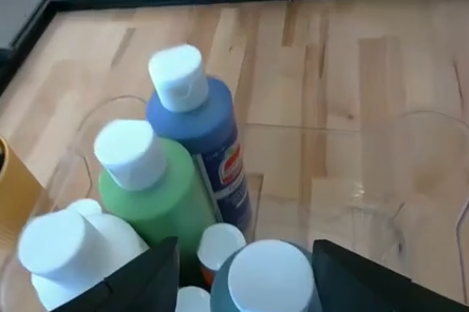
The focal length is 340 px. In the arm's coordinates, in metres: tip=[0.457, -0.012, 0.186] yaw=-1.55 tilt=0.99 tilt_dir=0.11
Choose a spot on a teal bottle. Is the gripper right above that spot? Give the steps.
Teal bottle: pixel (270, 290)
Spot straight below the gripper: (247, 255)
Error right in the picture ≈ 0.007 m
Error up in the picture ≈ -0.011 m
Picture right, in the arm's axes = (cos(yaw), sin(yaw)) = (cos(-1.55), sin(-1.55)) = (0.021, -1.000)
Picture up, in the arm's axes = (-sin(yaw), cos(yaw)) = (1.000, 0.021)
Move = error right × picture right + error up × picture up = 0.007 × (0.021, -1.000) + (-0.011) × (1.000, 0.021) = (-0.011, -0.007) m
Target = tip + move = (0.457, -0.012) + (-0.011, -0.007) = (0.446, -0.019) m
Distance to move = √((-0.011)² + (-0.007)²) = 0.013 m
Lined up (within 0.02 m)? 0.013 < 0.02, so yes
